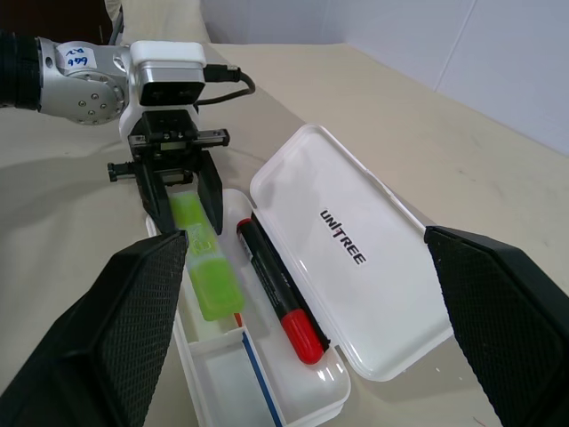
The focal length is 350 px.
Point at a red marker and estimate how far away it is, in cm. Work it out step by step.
Location: (295, 322)
Opposite edges: (268, 296), (288, 286)
Size in pixels = √((288 − 268)² + (296 − 286)²) = 22 px
Actual size ≈ 1.6 cm
Depth = focal length × actual size ÷ size in pixels = 350 × 1.6 ÷ 22 = 25.5 cm
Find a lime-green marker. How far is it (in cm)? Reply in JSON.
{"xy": [212, 275], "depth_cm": 23.8}
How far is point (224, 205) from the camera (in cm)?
32.6
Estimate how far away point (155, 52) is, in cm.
23.1
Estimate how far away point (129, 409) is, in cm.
6.3
